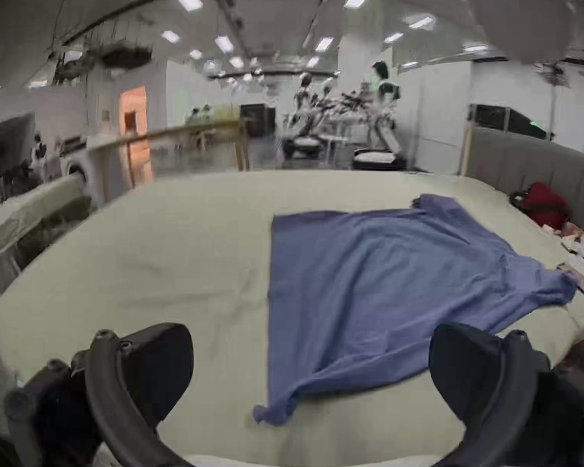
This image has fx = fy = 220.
**Estimate depth: the spot at pixel (382, 131). In metres, please.**
Maybe 2.329 metres.

**What is the depth value of the spot at pixel (422, 261), in metres?**
Its depth is about 0.414 metres.

**Estimate the true distance between the spot at pixel (404, 398) and the spot at pixel (152, 194). In metres, please.**
Approximately 1.184 metres.

**What's the camera's distance to the spot at pixel (404, 398), in metres?**
0.192 metres.

**Quick one: depth of the spot at pixel (412, 234), in metres?**
About 0.517 metres from the camera.

**Which is closer: the spot at pixel (152, 194), the spot at pixel (442, 304)?**
The spot at pixel (442, 304) is nearer the lens.

